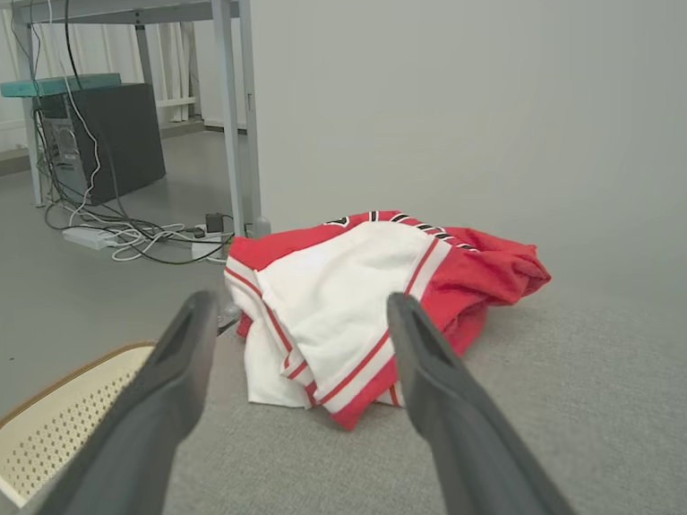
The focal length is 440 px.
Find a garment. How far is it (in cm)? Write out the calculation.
Pixel: (314, 277)
Opposite edges: (246, 343), (546, 282)
Apparent span = √((546 - 246)² + (343 - 282)²) = 306 px
Physical span ≈ 24.7 cm
Depth = focal length × physical span / apparent span = 440 × 24.7 / 306 = 35.5 cm
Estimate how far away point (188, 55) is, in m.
3.181
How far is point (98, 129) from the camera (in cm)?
174.4
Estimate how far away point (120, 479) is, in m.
0.063
